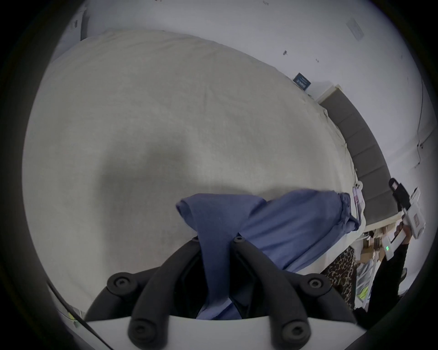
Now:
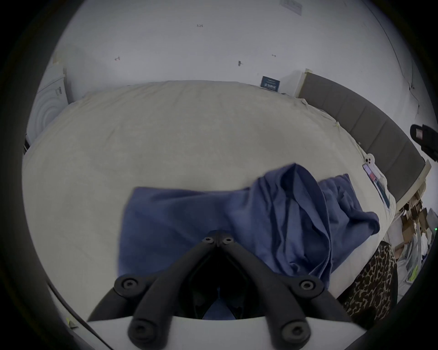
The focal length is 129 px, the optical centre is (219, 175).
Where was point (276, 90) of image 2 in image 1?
[304, 89]
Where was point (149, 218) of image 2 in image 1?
[284, 209]
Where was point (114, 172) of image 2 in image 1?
[242, 161]
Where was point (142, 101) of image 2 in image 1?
[213, 64]
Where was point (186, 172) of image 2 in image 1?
[290, 174]
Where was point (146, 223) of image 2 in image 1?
[283, 213]
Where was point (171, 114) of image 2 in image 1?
[257, 101]
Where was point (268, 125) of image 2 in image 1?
[312, 139]
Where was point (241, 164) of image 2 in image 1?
[308, 172]
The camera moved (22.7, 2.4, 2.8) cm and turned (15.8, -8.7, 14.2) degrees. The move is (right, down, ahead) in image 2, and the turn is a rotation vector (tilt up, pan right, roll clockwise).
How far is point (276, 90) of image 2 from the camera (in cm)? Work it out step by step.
Same point in image 1: (304, 89)
Lens distortion: too large to triangulate
Estimated depth: about 93.4 cm
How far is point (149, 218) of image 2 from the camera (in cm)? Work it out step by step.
Same point in image 1: (284, 209)
Lens distortion: too large to triangulate
Estimated depth: about 12.4 cm
